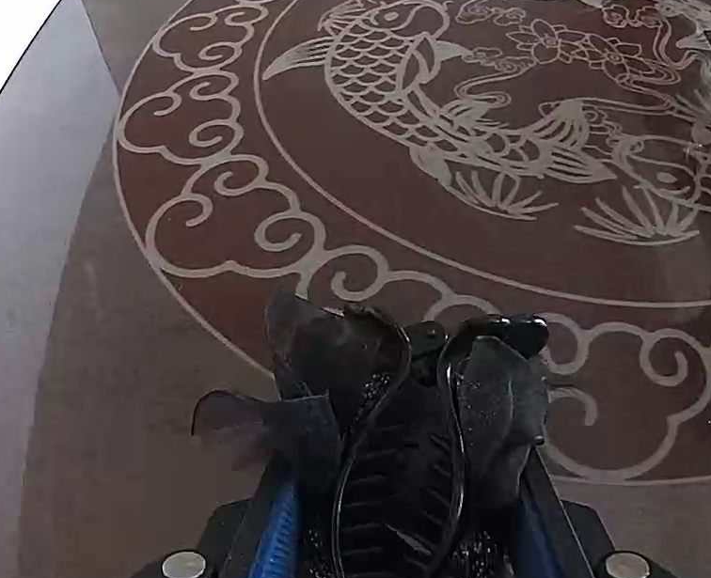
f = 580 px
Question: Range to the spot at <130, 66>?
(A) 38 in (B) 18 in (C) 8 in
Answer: (C)

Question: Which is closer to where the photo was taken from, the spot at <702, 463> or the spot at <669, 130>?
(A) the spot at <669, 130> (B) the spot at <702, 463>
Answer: (B)

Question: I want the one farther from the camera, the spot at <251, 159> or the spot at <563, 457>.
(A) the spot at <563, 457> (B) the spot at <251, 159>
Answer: (B)

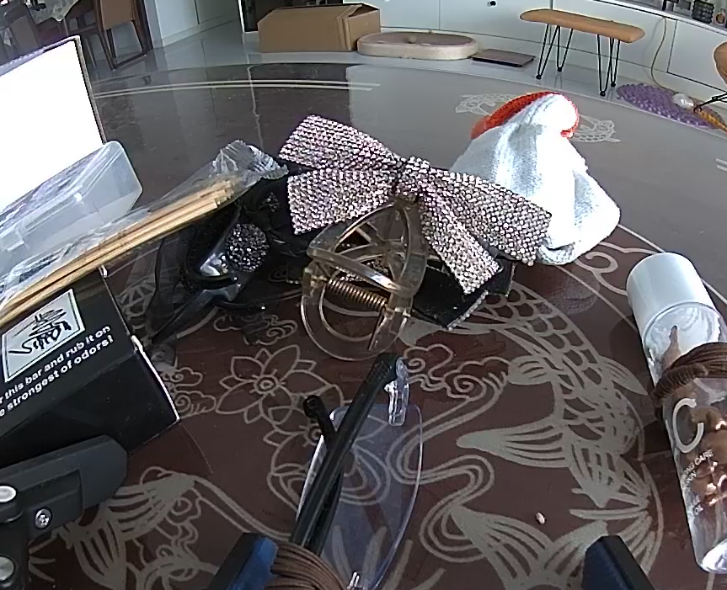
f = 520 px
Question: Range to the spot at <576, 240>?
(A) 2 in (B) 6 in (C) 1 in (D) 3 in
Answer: (B)

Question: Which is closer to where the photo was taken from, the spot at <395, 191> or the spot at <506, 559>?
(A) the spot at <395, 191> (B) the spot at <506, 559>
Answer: (B)

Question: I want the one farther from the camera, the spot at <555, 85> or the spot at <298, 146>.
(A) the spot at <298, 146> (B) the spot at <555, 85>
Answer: (B)

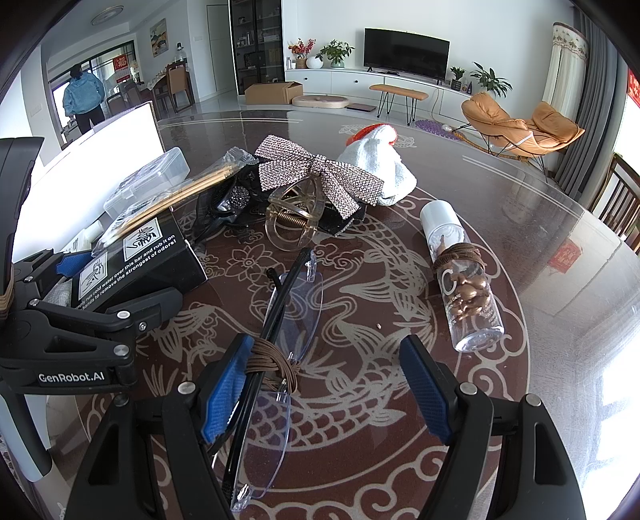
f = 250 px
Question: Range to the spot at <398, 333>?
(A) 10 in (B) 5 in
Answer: (B)

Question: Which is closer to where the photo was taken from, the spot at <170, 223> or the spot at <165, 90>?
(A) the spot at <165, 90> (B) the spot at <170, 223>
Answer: (B)

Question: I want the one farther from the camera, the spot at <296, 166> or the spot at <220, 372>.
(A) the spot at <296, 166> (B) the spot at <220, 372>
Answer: (A)

